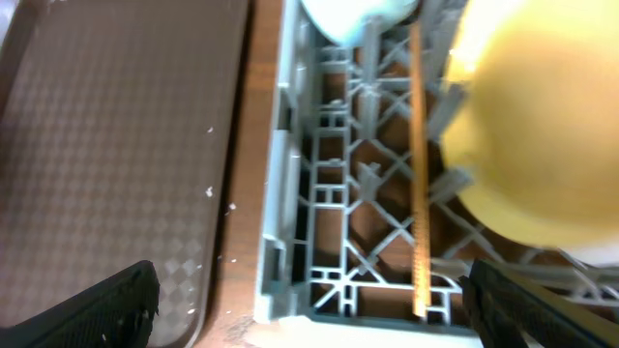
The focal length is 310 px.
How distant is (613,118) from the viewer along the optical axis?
0.14m

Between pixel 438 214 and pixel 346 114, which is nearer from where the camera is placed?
pixel 438 214

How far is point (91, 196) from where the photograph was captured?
1.029ft

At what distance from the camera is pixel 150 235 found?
0.29m

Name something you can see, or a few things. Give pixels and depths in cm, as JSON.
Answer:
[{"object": "plate", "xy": [542, 126], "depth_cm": 18.1}, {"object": "chopstick", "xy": [417, 165], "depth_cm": 24.2}]

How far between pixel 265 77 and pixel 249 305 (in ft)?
0.71

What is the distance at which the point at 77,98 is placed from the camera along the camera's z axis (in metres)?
0.35

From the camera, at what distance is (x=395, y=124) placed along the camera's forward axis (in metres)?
0.28

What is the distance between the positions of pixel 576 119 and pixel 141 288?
20.9 centimetres

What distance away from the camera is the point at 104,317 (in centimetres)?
7.3

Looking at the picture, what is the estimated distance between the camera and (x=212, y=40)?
338 mm

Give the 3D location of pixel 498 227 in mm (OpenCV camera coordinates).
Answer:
(114, 33, 185)

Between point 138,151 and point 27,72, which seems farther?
point 27,72

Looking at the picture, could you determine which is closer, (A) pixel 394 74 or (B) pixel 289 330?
(B) pixel 289 330

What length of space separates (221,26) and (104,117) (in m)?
0.16

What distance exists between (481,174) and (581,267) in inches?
3.87

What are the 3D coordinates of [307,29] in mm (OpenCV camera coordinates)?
(0, -113, 248)

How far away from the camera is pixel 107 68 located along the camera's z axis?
351mm
